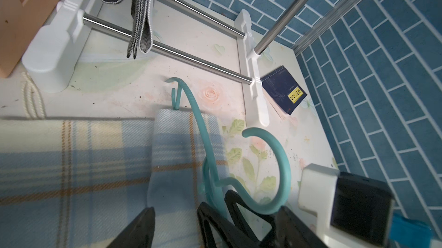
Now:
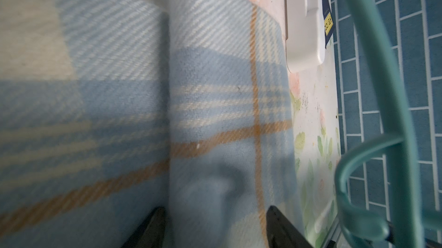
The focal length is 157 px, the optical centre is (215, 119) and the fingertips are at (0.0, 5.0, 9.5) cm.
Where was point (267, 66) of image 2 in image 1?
[201, 135]
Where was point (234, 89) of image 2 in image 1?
[180, 146]
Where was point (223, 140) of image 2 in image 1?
[174, 168]
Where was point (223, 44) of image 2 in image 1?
[173, 130]
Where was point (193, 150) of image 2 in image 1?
[156, 168]
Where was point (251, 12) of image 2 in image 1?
[189, 116]
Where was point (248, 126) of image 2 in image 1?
[188, 163]
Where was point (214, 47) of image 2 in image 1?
[168, 132]
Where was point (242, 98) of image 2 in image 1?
[184, 150]
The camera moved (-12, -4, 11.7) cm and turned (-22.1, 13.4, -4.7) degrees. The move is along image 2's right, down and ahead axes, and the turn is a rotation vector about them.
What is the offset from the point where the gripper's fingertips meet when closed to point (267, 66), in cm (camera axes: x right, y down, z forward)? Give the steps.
In image 1: (201, 135)
Lens distortion: small
With the camera's turn undone = (201, 135) rotated by (22.1, -13.4, 4.7) degrees = (162, 69)
Disparity in x = 162 - 267 = -105 px
Pixels from centre = 162 - 215 = -53 px
Depth = (focal length * move right - pixels from centre * move ahead) / disparity = (157 * (-12) - (-53) * 11.7) / (-105) = (-1884 - (-620.1)) / (-105) = -1263.9 / (-105) = 12.0 cm
Right of the camera: about 4.0 cm
Down from the camera: about -3.8 cm
Offset = (right, down, depth) - fingertips = (4.0, -3.8, 12.0) - (0.0, 5.0, 9.5) = (4.0, -8.8, 2.5) cm
Is that point where the fingertips would close? no
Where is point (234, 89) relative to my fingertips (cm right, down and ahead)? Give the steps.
In image 1: (180, 146)
Lens distortion: small
With the camera's turn undone = (180, 146) rotated by (22.1, -13.4, 4.7) degrees = (138, 79)
Disparity in x = 138 - 234 = -96 px
Pixels from centre = 138 - 215 = -77 px
Depth = (focal length * move right - pixels from centre * move ahead) / disparity = (157 * (-12) - (-77) * 11.7) / (-96) = (-1884 - (-900.9)) / (-96) = -983.1 / (-96) = 10.2 cm
Right of the camera: about 1.3 cm
Down from the camera: about -1.8 cm
Offset = (right, down, depth) - fingertips = (1.3, -1.8, 10.2) - (0.0, 5.0, 9.5) = (1.3, -6.8, 0.7) cm
Is that point where the fingertips would close? no
